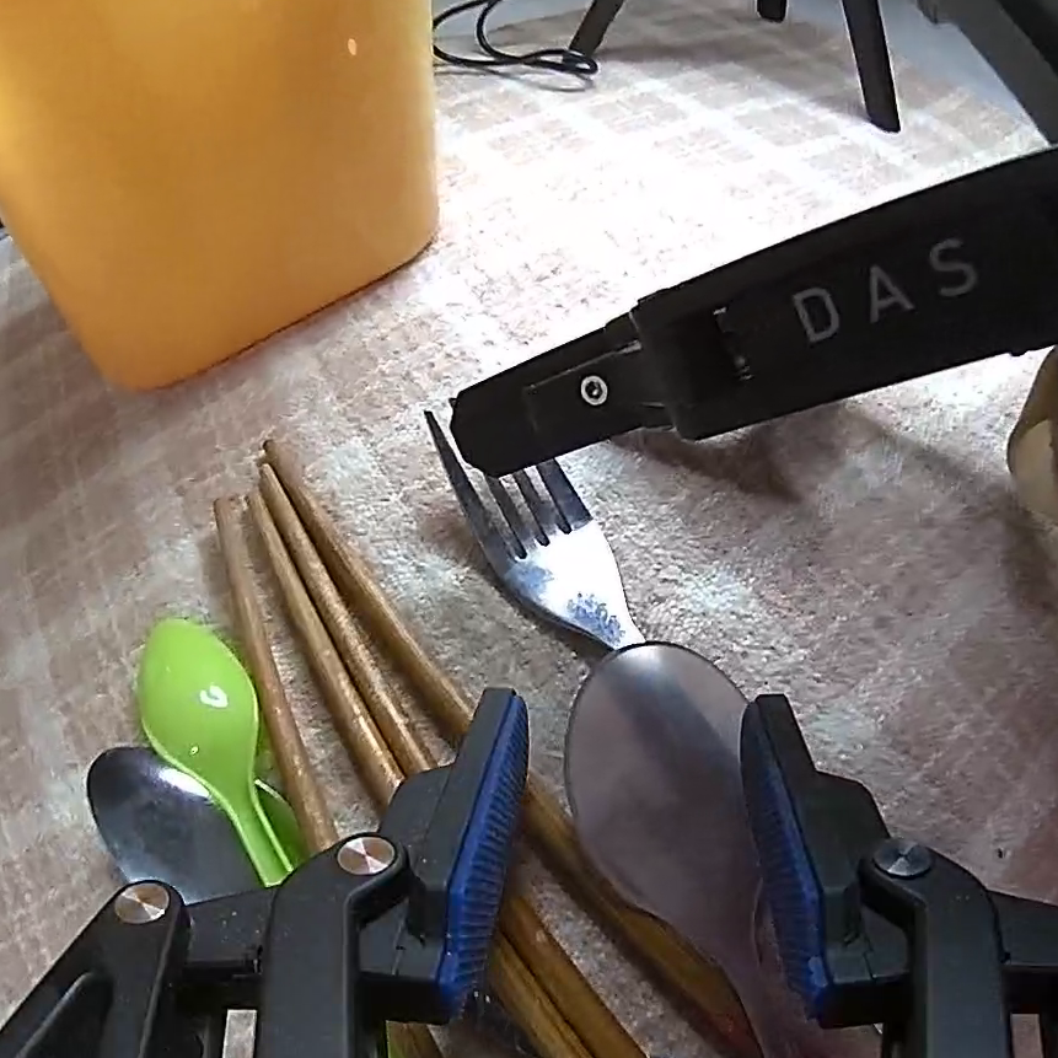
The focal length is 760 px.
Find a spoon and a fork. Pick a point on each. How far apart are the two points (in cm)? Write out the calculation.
Spoon: pixel (658, 724), depth ≈ 12.3 cm
Fork: pixel (554, 563), depth ≈ 14.7 cm
Difference in the image plane ≈ 3.2 cm
Depth difference = 14.7 - 12.3 = 2.4 cm
Distance = sqrt(difference in the image plane^2 + depth difference^2) = sqrt(3.2^2 + 2.4^2) = 4.0 cm
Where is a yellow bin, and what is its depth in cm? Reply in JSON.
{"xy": [172, 53], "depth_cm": 10.5}
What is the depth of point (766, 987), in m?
0.099
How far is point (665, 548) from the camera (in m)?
0.154
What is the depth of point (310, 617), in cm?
13.6
